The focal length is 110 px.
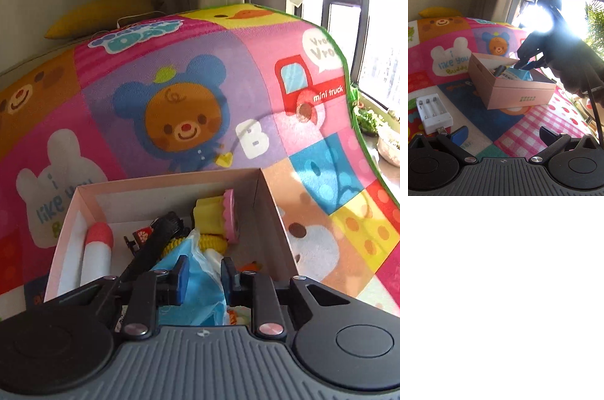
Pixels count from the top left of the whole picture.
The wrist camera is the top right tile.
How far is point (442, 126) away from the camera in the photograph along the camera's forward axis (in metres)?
0.144

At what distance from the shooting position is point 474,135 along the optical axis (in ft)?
0.528

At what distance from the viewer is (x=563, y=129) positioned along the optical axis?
0.233 m

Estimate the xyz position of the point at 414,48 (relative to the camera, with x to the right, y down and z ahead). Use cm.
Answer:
(-28.8, -15.9, 24.3)

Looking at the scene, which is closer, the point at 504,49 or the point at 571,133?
the point at 571,133

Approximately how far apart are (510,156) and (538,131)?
0.281 ft

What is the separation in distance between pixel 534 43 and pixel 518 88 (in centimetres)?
9.7

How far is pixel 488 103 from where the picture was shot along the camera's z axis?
0.703 feet

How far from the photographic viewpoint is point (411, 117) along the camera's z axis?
138 mm

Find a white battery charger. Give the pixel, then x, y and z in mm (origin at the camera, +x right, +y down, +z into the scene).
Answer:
[433, 111], at (-119, 23, 159)

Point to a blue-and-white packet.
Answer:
(515, 75)

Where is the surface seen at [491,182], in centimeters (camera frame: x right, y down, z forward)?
(-0.7, 4.0, 4.3)

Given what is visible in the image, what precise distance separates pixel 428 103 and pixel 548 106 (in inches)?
11.68

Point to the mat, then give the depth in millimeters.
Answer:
(442, 42), 295 millimeters

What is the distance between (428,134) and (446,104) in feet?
0.264

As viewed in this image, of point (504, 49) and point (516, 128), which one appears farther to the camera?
point (504, 49)

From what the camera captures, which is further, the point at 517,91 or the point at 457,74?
the point at 457,74

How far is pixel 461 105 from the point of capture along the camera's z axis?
20.9 centimetres

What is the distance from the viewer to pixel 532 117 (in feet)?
0.799

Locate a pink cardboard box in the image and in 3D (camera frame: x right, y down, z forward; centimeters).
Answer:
(518,93), at (2.5, -0.9, 23.4)

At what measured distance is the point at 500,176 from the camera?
0.154 ft
